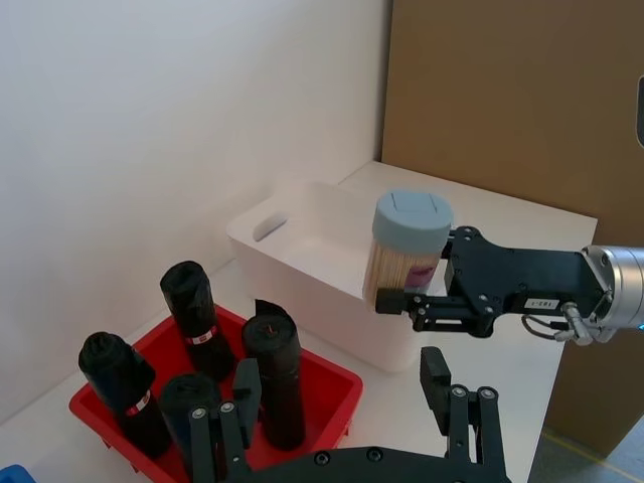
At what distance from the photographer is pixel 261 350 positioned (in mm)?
319

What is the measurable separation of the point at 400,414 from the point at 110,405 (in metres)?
0.294

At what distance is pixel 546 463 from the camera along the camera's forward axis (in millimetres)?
1026

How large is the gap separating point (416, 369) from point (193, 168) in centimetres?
39.7

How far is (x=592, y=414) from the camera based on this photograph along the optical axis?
38.75 inches

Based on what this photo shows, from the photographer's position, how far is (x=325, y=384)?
0.421 meters

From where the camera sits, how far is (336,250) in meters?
0.679

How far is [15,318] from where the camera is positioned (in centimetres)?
41.4

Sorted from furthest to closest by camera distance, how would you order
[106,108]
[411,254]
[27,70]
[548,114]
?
[548,114] > [106,108] > [27,70] > [411,254]

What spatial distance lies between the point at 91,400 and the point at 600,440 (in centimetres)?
117.8

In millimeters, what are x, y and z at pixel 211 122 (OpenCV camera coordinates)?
(-156, -158, 549)

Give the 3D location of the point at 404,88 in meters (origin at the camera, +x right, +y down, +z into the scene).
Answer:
(0.178, -0.328, 0.879)

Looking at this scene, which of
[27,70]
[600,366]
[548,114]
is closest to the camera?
[27,70]

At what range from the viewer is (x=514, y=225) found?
0.750 metres

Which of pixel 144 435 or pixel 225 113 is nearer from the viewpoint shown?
pixel 144 435

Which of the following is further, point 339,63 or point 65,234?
point 339,63

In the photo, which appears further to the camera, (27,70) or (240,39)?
(240,39)

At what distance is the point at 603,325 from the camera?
26.8cm

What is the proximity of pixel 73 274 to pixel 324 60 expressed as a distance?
1.751ft

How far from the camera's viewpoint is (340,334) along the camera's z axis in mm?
491

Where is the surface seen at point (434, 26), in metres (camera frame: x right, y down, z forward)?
(0.221, -0.420, 0.790)

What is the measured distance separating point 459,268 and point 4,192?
413 mm

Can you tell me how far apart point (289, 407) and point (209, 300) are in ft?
0.434
